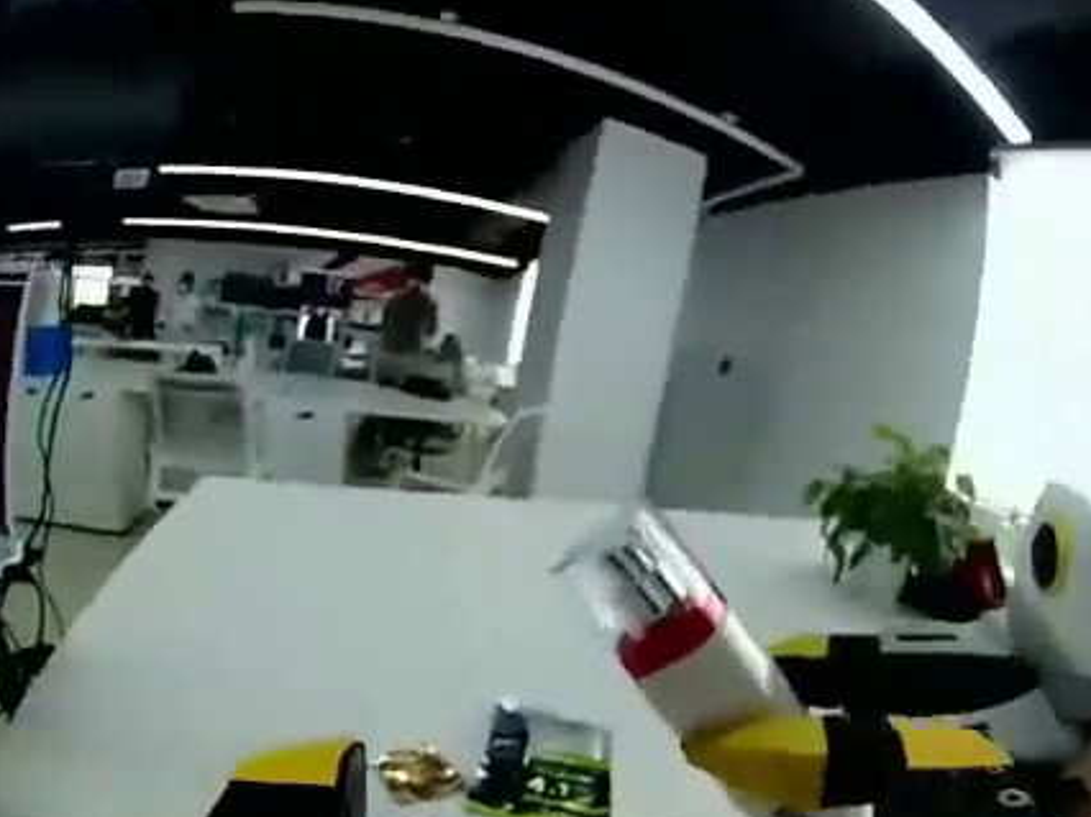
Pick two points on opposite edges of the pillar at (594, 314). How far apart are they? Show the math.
Physical span ≈ 88.2 cm
Edges: (532, 302), (675, 330)
Apparent span = √((675 - 532)² + (330 - 302)²) = 146 px
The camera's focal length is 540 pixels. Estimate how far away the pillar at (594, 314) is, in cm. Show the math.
Distance = focal length × physical span / apparent span = 540 × 88.2 / 146 = 326.2 cm
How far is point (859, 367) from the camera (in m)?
2.743
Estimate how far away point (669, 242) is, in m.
3.028
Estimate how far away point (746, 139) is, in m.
2.750
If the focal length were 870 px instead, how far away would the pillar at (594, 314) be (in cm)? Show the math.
Distance = focal length × physical span / apparent span = 870 × 88.2 / 146 = 525.6 cm
